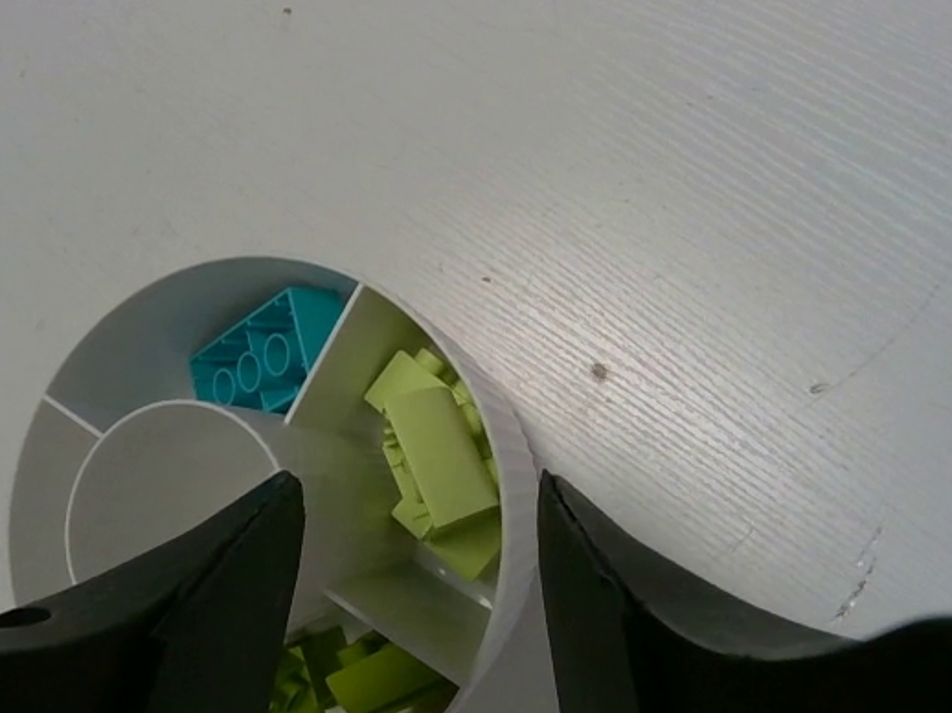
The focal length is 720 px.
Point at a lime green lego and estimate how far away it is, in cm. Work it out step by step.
Position in the image: (385, 684)
Edge pixels: (376, 650), (401, 710)
Size in pixels = sqrt((401 - 376)^2 + (710 - 650)^2) = 65 px
Real size ≈ 1.8 cm
Depth = focal length * real size / size in pixels = 720 * 1.8 / 65 = 19.9 cm
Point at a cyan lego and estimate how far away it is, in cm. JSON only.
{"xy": [258, 362], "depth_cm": 22.4}
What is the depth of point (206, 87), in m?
0.317
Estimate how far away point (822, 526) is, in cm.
23.9
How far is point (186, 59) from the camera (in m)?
0.322
